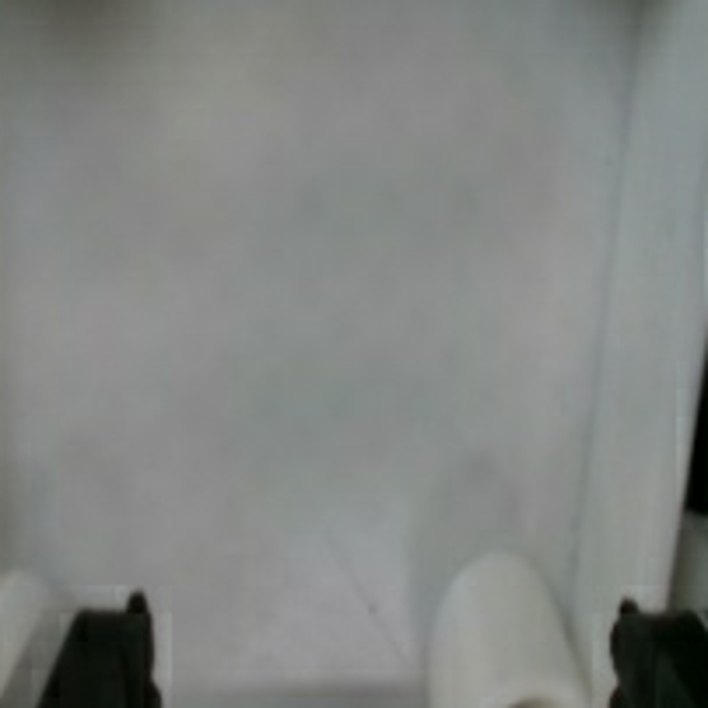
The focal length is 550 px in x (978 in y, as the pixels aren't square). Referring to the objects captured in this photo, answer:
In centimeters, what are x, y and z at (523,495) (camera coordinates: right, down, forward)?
(5.1, 2.4, 16.8)

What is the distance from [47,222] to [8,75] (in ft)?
0.07

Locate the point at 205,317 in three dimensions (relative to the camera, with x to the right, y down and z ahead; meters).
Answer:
(-0.041, -0.006, 0.152)

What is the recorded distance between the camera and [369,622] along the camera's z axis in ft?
0.56

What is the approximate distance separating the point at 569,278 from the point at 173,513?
0.392 feet

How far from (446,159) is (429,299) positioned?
0.02 meters

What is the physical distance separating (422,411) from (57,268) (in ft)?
0.34

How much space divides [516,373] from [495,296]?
1.5 centimetres

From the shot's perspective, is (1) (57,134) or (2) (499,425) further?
(2) (499,425)

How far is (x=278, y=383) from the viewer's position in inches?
6.17

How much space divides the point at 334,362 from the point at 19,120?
0.09 meters

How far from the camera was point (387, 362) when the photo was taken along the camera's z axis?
0.518 feet

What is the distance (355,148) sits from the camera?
5.80 inches

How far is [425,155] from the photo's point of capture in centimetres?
14.9

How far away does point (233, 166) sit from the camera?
14.6cm

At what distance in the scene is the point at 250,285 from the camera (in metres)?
0.15

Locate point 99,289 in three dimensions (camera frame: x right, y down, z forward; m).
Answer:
(-0.069, -0.010, 0.149)

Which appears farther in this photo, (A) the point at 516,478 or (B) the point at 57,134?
(A) the point at 516,478

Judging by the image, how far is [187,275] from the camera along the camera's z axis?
0.15m

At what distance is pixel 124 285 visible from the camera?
14.9 cm
